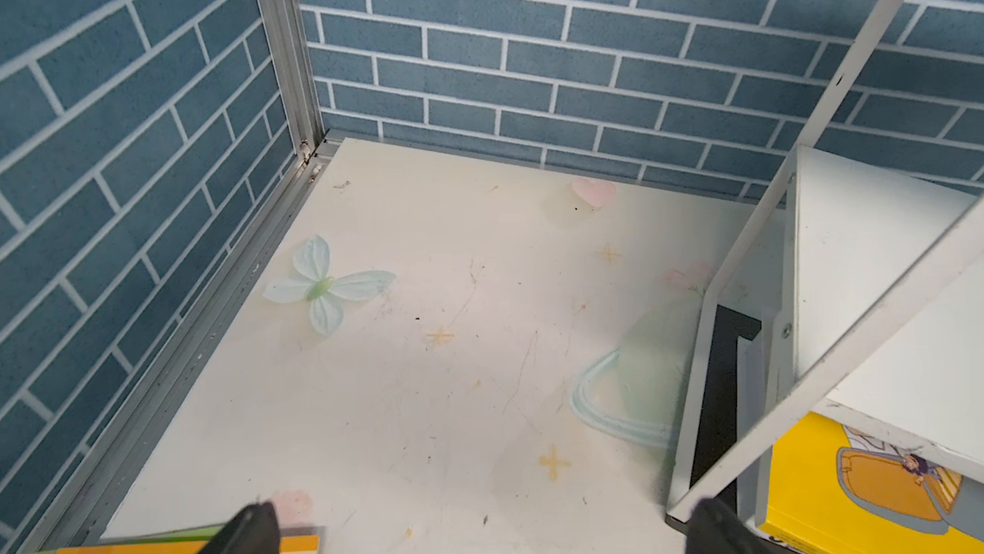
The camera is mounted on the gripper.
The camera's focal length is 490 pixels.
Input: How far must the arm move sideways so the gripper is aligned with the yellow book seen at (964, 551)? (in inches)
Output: right: 10.0 inches
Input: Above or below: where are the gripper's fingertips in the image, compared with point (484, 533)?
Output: above
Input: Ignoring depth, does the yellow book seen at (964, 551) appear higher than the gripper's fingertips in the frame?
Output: no
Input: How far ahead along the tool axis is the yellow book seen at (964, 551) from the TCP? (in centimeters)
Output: 9.4 centimeters
